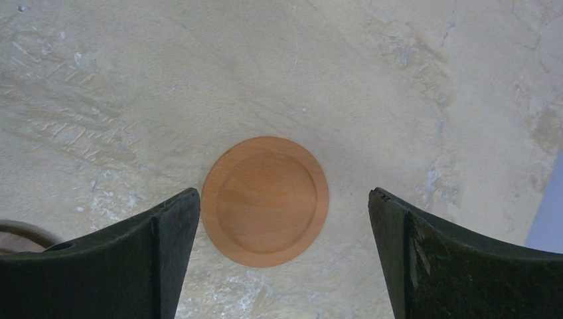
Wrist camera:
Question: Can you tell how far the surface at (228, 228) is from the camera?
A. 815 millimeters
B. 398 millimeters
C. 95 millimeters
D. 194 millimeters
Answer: D

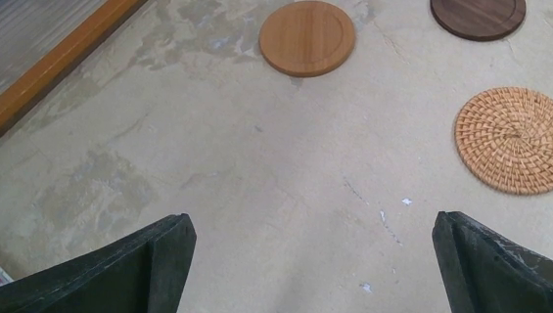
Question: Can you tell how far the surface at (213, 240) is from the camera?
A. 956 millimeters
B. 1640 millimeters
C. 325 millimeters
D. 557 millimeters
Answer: C

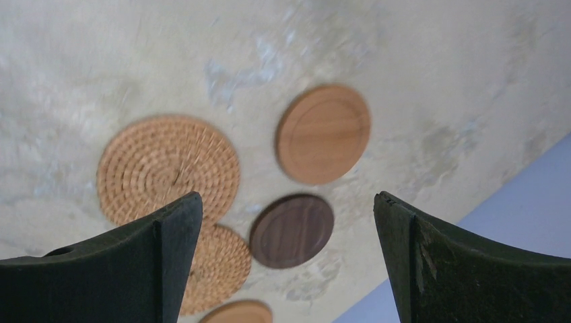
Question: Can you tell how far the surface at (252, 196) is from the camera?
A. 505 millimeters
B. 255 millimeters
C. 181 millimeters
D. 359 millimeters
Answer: B

